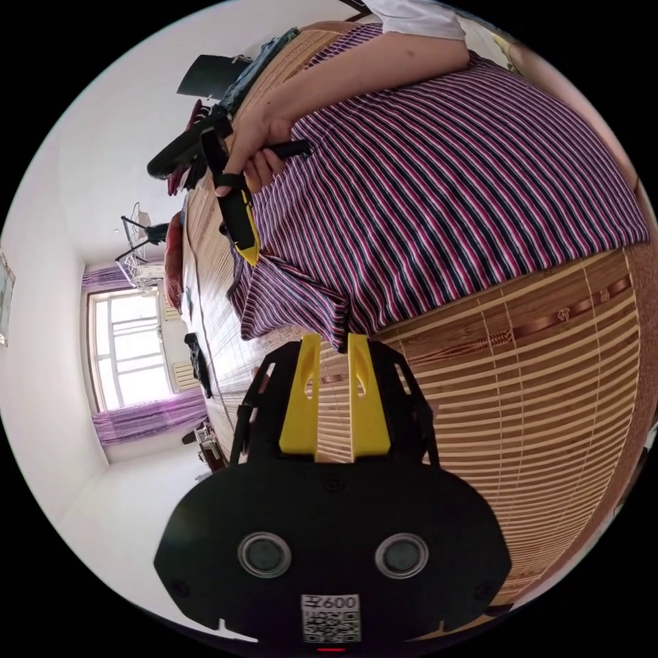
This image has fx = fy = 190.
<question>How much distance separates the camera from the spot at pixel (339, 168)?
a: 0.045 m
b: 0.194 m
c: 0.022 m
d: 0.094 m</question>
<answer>b</answer>
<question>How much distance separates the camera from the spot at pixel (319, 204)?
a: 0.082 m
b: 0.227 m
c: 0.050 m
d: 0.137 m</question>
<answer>b</answer>
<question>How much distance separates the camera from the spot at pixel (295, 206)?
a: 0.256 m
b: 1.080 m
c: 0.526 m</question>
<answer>a</answer>
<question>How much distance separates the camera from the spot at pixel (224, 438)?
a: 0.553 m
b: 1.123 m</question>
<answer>b</answer>
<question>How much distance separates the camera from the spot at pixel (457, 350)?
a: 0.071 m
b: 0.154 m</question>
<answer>b</answer>
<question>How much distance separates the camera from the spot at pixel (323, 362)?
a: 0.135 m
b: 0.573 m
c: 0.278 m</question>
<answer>c</answer>
